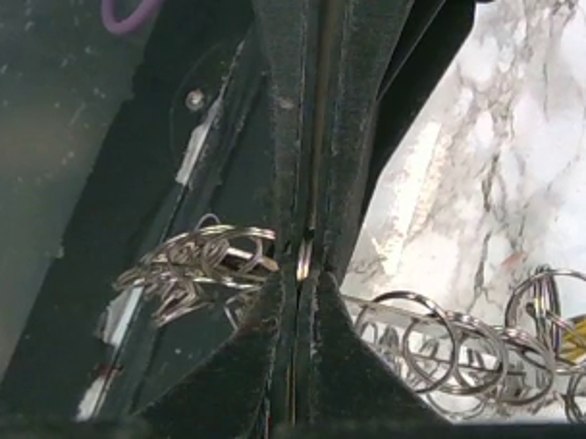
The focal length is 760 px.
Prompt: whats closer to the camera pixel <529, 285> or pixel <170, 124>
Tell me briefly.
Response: Comparing pixel <529, 285> and pixel <170, 124>, the smaller distance from the camera belongs to pixel <529, 285>.

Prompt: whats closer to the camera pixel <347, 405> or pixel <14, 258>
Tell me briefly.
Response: Comparing pixel <347, 405> and pixel <14, 258>, the smaller distance from the camera belongs to pixel <347, 405>.

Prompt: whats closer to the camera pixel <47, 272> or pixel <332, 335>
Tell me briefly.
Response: Comparing pixel <47, 272> and pixel <332, 335>, the smaller distance from the camera belongs to pixel <332, 335>.

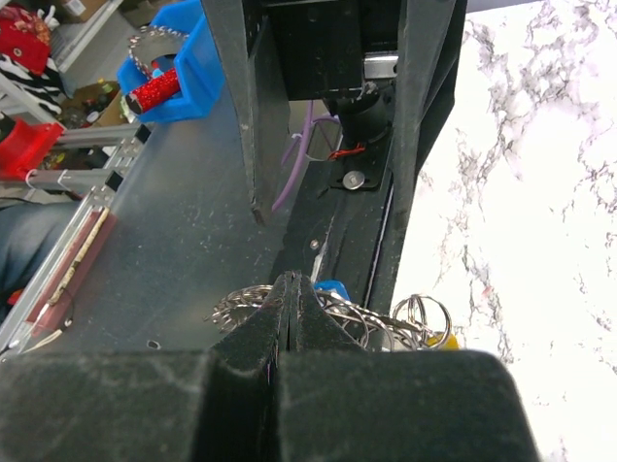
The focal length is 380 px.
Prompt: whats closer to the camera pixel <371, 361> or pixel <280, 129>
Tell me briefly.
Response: Comparing pixel <371, 361> and pixel <280, 129>, the smaller distance from the camera belongs to pixel <371, 361>.

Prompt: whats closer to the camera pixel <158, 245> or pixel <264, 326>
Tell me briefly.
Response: Comparing pixel <158, 245> and pixel <264, 326>, the smaller distance from the camera belongs to pixel <264, 326>.

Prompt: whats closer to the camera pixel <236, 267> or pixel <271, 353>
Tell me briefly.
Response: Comparing pixel <236, 267> and pixel <271, 353>, the smaller distance from the camera belongs to pixel <271, 353>.

